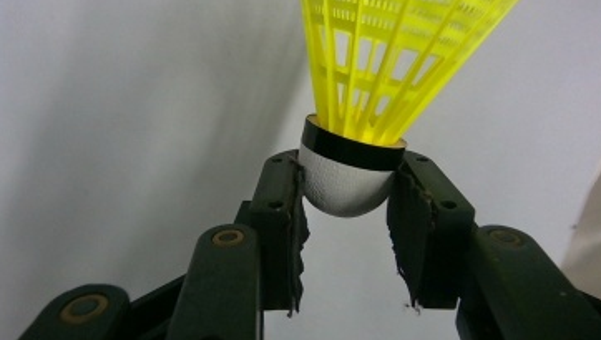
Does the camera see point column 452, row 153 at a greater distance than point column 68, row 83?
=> yes
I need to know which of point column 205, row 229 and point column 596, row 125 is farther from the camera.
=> point column 596, row 125
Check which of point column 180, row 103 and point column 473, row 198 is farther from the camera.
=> point column 473, row 198
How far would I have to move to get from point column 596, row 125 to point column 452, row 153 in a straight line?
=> 0.093 m
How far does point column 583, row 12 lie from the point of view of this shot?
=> 0.185 m
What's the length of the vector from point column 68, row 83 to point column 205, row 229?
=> 0.079 m
